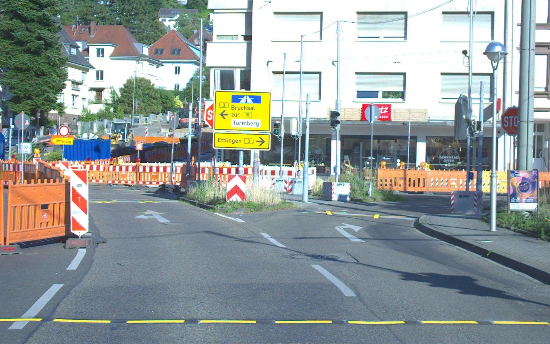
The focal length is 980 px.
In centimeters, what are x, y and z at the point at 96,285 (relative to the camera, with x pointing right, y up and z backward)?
(-208, -137, -1156)

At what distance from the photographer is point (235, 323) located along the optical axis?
901 centimetres

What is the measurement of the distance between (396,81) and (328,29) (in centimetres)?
429

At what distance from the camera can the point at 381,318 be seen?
31.4 feet

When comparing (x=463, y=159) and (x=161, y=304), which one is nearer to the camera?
(x=161, y=304)

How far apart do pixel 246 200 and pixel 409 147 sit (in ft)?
90.3

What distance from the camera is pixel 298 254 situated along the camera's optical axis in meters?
15.7

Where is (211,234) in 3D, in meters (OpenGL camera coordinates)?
(-1.21, -1.29, -19.40)

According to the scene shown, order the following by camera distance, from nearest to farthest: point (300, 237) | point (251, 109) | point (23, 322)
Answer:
point (23, 322), point (300, 237), point (251, 109)

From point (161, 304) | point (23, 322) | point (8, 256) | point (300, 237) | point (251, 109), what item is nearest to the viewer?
point (23, 322)

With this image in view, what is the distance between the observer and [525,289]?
1176 cm

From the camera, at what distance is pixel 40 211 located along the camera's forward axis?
15.8 meters

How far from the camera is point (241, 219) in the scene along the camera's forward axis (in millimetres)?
23361

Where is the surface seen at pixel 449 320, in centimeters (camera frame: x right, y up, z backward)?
(169, -145, -940)

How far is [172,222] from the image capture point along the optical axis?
22179mm

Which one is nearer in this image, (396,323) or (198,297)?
(396,323)

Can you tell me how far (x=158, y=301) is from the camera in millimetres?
10382

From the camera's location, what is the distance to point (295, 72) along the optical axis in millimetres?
49761

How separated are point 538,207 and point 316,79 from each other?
28.8m

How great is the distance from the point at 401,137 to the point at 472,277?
36006mm

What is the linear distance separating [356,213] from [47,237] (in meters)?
12.4

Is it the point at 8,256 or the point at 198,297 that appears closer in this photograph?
the point at 198,297

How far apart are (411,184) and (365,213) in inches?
633
